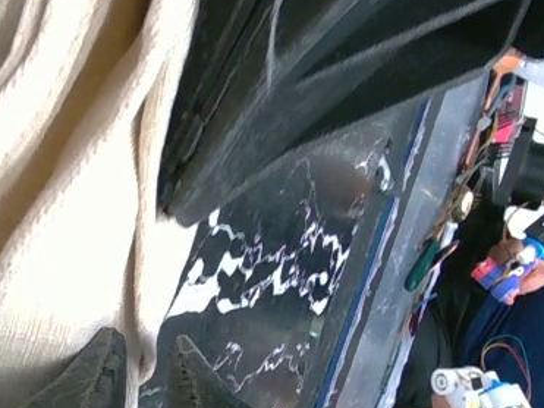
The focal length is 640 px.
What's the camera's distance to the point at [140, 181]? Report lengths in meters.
0.126 meters

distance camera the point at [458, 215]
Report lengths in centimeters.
72.0 centimeters

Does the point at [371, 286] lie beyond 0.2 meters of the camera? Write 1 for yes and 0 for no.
1

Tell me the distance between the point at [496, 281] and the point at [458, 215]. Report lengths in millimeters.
291 millimeters

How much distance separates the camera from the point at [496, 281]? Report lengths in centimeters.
96.7 centimeters

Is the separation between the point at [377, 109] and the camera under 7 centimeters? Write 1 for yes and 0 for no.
0

